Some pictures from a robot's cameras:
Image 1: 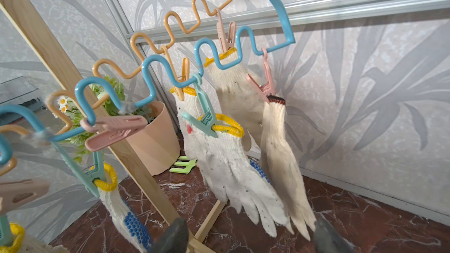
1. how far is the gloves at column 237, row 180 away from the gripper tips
about 17.5 cm
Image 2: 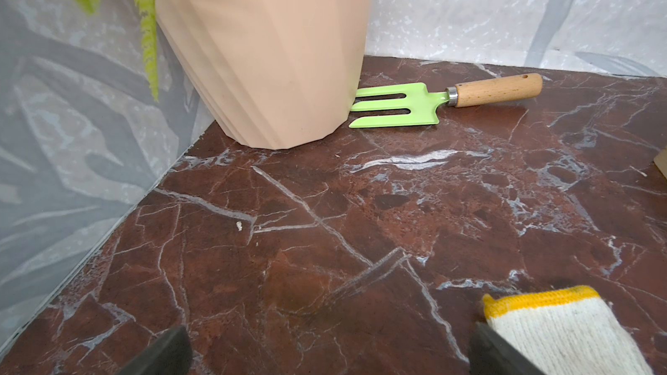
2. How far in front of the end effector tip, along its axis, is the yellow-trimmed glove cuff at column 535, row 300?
about 4.9 cm
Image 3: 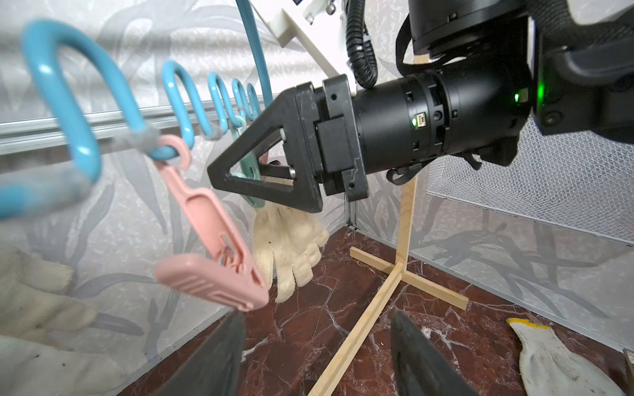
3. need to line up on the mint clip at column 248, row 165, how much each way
left by 5.0 cm, then up by 3.2 cm
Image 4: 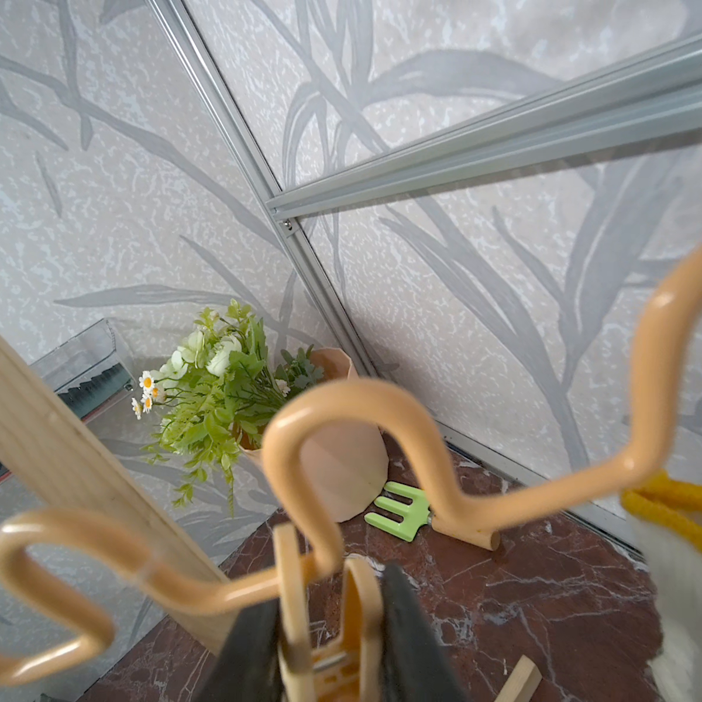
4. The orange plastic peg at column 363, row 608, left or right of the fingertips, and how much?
right by 0.7 cm
